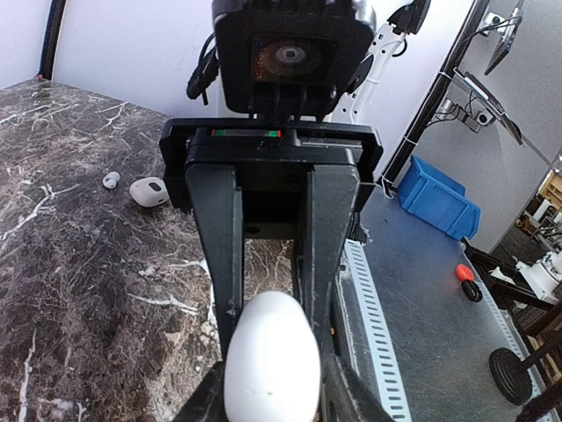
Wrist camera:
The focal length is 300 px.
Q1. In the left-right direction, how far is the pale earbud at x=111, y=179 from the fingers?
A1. Something like 0.225 metres to the left.

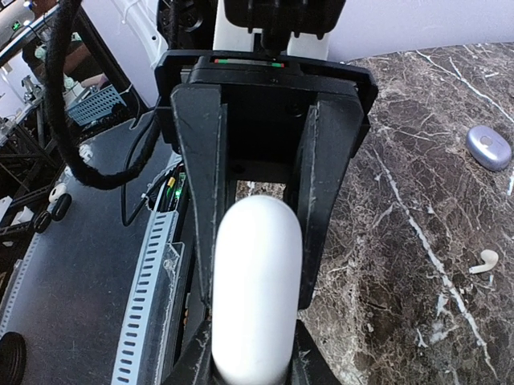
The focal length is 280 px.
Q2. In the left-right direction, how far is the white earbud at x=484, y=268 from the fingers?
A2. Something like 0.208 metres to the right.

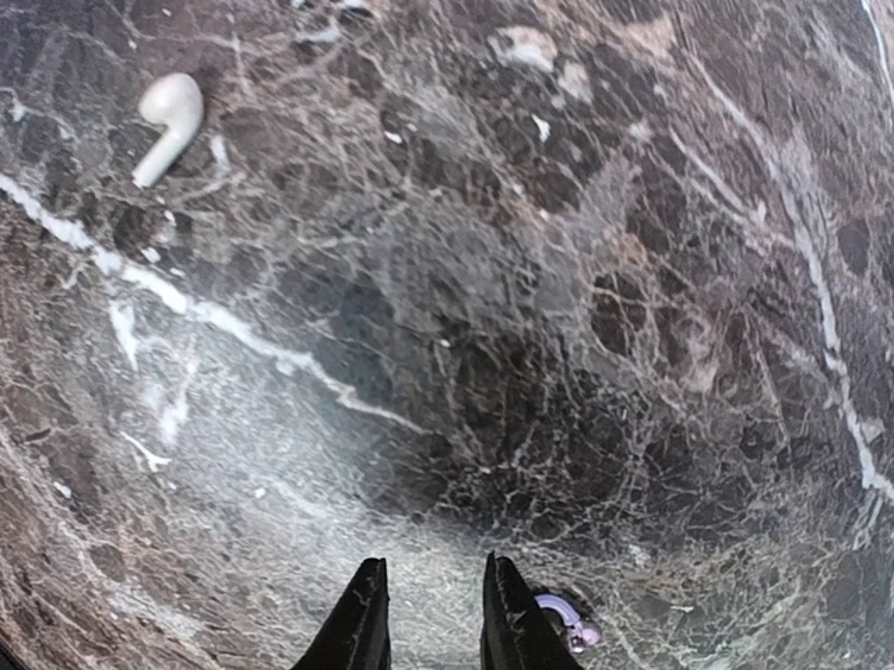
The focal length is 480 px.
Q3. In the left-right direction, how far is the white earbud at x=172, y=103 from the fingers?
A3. Something like 0.066 metres to the left.

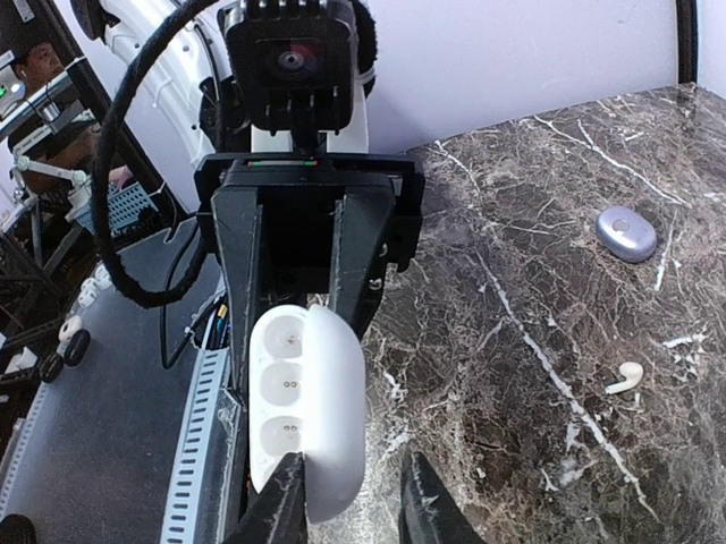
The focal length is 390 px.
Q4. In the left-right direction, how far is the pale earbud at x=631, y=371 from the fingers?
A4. Something like 0.193 metres to the right.

